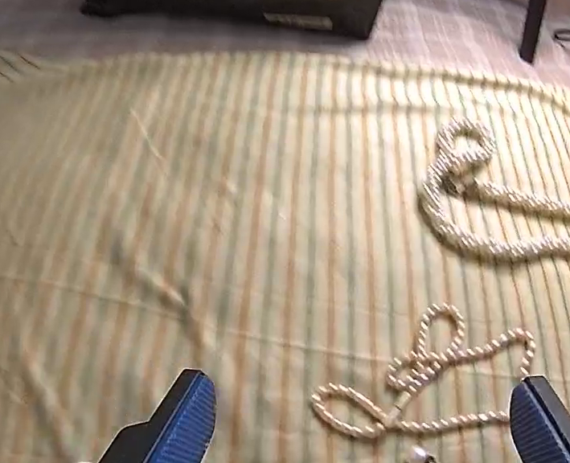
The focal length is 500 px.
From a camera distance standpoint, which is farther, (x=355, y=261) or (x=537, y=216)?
(x=537, y=216)

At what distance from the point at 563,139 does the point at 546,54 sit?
0.437 feet

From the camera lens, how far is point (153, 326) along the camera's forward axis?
20.6 cm

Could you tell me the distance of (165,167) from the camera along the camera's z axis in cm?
25.6

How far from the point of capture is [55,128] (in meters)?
0.264

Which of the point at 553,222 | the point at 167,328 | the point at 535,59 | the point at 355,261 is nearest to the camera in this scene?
the point at 167,328

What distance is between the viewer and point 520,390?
0.101 m

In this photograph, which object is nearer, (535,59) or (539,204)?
(539,204)

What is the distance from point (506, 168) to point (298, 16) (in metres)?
0.180

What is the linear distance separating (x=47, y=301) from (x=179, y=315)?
0.063 m

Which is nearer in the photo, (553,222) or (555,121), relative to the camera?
(553,222)

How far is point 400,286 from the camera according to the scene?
227 mm

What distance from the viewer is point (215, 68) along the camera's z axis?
1.000 ft

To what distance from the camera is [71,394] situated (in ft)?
0.606

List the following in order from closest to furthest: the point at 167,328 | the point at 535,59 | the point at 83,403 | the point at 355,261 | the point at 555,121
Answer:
1. the point at 83,403
2. the point at 167,328
3. the point at 355,261
4. the point at 555,121
5. the point at 535,59

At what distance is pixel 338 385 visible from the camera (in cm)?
19.7

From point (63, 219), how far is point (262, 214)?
0.101 metres

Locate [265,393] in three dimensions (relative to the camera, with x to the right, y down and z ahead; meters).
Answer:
(-0.009, 0.065, 0.194)

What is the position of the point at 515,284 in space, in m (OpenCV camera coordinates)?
(0.116, 0.026, 0.230)

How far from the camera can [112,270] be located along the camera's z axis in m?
0.219

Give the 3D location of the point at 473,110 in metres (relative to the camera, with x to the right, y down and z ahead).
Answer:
(0.122, -0.082, 0.305)

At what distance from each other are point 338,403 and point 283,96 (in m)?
0.182

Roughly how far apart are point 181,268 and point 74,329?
5.7cm
